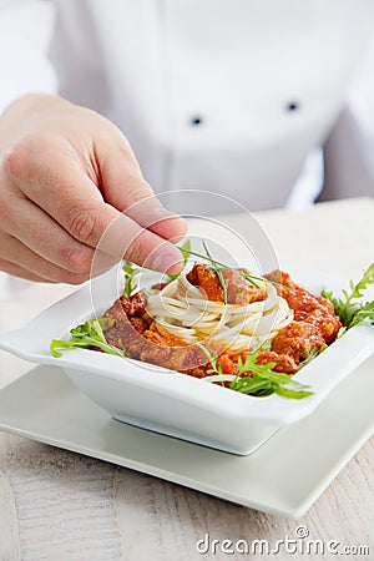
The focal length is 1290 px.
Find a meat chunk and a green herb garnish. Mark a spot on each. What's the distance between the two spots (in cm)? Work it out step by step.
Meat chunk: pixel (231, 284), depth ≈ 62.8 cm
Green herb garnish: pixel (258, 377), depth ≈ 58.1 cm
Difference in the image plane ≈ 4.3 cm
Depth difference = 62.8 - 58.1 = 4.7 cm
Straight-line distance = √(difference in the image plane² + depth difference²) = √(4.3² + 4.7²) = 6.4 cm
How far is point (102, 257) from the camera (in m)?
0.639
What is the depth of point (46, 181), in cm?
64.4
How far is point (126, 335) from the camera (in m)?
0.621
